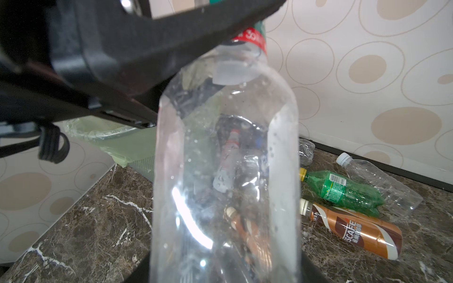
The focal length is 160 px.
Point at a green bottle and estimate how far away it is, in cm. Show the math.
Location: (354, 196)
Opposite edges: (335, 203), (345, 177)
Span in pixels = √((345 - 335)² + (203 - 177)²) = 28 px
True span ≈ 5.8 cm
Distance from the camera = focal length × true span / span in pixels = 160 × 5.8 / 28 = 33.1 cm
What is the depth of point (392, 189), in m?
0.36
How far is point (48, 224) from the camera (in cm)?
50.6
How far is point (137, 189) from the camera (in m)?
0.49
